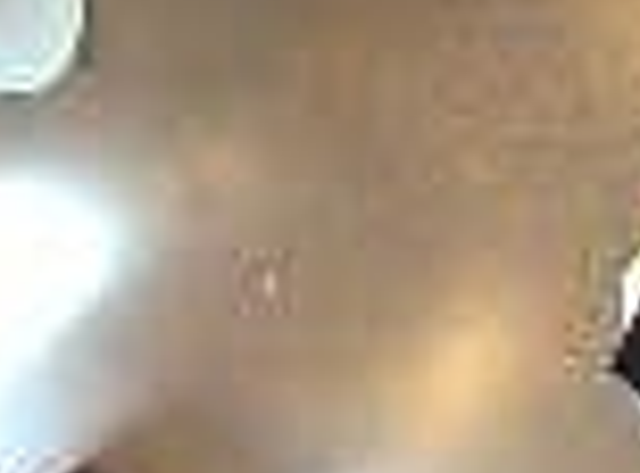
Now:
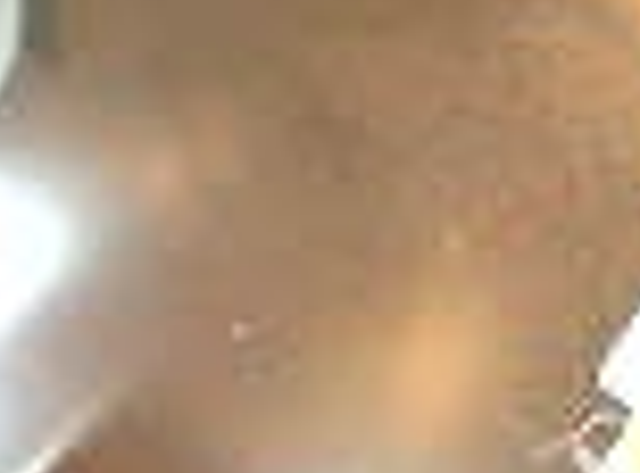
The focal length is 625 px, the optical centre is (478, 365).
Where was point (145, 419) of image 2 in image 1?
[192, 400]
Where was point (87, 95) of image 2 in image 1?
[141, 80]
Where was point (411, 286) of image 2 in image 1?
[460, 264]
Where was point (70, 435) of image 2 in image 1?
[118, 421]
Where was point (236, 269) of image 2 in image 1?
[288, 253]
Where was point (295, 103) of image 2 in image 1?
[346, 88]
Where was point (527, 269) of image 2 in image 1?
[574, 244]
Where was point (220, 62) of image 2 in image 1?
[272, 50]
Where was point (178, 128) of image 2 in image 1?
[232, 116]
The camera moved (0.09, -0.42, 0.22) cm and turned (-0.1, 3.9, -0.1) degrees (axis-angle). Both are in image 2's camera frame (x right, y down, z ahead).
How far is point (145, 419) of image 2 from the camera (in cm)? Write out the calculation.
In image 1: (192, 400)
Lens distortion: too large to triangulate
Depth by eye ≈ 16.7 cm
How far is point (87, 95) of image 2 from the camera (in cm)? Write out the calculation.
In image 1: (141, 80)
Lens distortion: too large to triangulate
Depth by eye ≈ 10.9 cm
